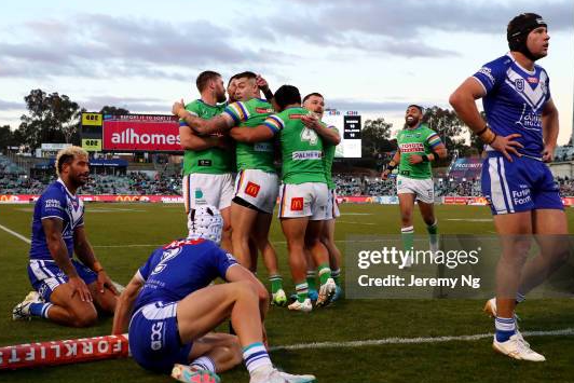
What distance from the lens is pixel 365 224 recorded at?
77.0 ft

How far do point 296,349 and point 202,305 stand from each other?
1.41 m

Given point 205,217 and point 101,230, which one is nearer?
point 205,217

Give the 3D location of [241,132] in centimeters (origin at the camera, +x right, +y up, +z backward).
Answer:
(-47, 61, -669)

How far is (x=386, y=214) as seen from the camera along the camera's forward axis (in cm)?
3291

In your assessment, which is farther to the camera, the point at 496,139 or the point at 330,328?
the point at 330,328

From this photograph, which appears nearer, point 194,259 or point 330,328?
point 194,259

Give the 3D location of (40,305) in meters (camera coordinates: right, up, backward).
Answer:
(-2.45, -1.13, -6.49)

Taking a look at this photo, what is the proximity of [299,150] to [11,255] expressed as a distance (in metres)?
8.65

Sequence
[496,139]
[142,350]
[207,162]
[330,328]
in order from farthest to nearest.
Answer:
[207,162] → [330,328] → [496,139] → [142,350]

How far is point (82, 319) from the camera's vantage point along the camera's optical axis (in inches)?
246

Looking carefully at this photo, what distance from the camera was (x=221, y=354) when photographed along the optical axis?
14.8 feet

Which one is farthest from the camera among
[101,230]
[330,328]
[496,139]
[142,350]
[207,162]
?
[101,230]

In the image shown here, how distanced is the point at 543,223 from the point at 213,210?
2624mm

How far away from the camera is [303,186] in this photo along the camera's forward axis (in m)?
6.94

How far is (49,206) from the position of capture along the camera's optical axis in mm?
6394

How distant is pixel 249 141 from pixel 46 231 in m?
2.18

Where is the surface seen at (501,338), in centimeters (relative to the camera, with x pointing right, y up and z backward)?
(166, -114, -509)

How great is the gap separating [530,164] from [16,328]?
4854mm

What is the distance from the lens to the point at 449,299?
791 centimetres

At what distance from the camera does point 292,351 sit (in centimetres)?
517

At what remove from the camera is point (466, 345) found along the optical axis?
5398mm

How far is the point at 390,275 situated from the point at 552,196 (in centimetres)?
513
